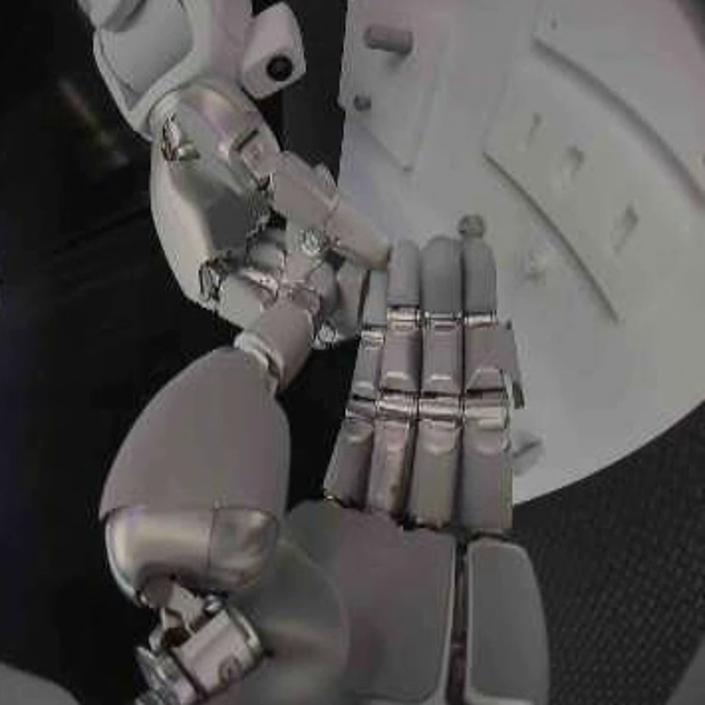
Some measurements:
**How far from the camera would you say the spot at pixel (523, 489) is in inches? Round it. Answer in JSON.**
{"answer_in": 7}

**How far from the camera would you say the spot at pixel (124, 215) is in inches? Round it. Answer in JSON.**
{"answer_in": 41}

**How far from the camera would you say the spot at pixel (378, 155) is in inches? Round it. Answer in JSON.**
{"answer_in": 10}

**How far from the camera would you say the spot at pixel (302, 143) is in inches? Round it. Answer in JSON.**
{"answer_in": 18}

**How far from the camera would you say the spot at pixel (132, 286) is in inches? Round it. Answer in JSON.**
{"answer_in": 34}

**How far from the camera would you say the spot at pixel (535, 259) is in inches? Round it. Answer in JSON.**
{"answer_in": 5}

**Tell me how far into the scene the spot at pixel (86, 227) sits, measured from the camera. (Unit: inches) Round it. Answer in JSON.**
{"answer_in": 37}

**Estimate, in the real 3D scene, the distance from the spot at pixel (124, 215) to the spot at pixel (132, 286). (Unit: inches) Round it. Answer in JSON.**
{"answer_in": 21}

